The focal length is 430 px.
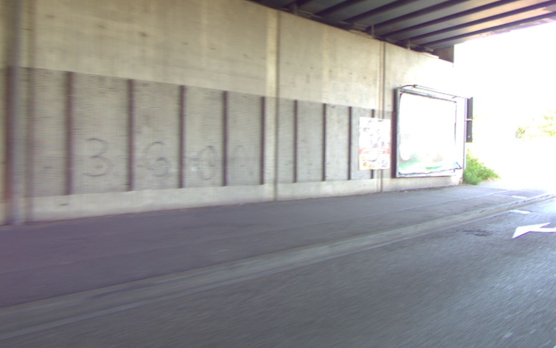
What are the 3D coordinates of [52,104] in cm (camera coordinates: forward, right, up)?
(708, -374, 112)

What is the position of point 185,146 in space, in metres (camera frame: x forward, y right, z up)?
(8.76, -1.89, 0.55)

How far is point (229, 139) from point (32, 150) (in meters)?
3.86

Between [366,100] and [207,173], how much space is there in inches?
223

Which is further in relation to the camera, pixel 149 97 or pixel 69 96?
pixel 149 97

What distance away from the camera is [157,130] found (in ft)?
27.2

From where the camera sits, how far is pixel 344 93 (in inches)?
467

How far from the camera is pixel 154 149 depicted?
8.31 metres

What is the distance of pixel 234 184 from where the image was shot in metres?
9.59

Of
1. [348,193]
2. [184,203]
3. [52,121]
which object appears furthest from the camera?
[348,193]

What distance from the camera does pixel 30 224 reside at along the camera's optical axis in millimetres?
6760

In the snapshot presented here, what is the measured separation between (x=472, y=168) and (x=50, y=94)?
1608 centimetres

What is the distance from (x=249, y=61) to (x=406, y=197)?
18.0 ft

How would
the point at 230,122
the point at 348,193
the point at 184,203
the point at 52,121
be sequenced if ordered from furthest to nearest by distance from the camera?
1. the point at 348,193
2. the point at 230,122
3. the point at 184,203
4. the point at 52,121

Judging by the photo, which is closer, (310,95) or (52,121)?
(52,121)

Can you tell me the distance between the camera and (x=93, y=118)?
7523mm

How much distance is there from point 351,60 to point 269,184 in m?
4.37

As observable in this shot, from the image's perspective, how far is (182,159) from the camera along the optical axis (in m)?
8.68

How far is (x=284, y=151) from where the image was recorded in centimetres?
1054

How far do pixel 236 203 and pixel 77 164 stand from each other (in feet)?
11.3

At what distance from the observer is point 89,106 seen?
7481 millimetres

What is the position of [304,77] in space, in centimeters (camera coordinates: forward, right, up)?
(1083, 67, 234)

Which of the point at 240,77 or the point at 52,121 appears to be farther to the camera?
the point at 240,77
